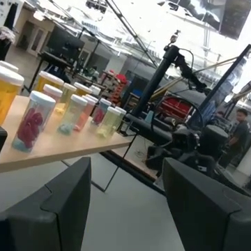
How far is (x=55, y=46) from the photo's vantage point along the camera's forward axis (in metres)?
3.783

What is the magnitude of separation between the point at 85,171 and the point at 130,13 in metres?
3.804

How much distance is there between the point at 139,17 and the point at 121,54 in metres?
0.611

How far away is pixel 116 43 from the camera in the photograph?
12.002ft

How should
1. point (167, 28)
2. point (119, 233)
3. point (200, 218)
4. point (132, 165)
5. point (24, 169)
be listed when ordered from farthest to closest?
point (167, 28) > point (132, 165) > point (24, 169) > point (119, 233) > point (200, 218)

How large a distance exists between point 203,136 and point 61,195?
51.8 centimetres

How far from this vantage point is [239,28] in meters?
2.974

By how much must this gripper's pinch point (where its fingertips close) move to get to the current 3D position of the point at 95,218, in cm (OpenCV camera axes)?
(-5.4, 14.0, 27.4)

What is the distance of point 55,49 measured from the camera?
379.1 cm

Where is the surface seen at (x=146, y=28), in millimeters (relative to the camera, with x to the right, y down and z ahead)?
(307, -1475, 3493)

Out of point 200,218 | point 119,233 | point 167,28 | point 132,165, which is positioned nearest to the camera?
point 200,218

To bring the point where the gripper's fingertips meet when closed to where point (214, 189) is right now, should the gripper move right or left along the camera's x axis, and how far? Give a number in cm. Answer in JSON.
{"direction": "right", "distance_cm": 2.7}

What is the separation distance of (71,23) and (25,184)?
3.831 meters

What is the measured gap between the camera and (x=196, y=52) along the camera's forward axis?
350.2 centimetres

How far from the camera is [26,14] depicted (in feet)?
12.078

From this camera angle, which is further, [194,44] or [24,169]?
[194,44]

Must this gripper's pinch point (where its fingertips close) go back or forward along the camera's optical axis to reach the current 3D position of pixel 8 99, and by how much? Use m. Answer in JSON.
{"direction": "forward", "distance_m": 0.127}

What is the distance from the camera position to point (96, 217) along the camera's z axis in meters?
0.387

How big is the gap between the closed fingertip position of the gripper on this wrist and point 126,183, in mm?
466

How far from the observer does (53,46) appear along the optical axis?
378.1 cm

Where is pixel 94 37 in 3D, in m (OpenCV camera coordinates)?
(-0.514, -1.444, 3.679)

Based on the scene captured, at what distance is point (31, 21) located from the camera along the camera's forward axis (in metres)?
3.706

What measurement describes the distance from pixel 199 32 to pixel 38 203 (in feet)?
12.445

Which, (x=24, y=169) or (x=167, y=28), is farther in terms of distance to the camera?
(x=167, y=28)

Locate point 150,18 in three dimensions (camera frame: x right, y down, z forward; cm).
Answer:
(36.5, -161.1, 344.4)

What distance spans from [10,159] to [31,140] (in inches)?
1.27

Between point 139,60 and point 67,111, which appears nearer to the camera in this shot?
point 67,111
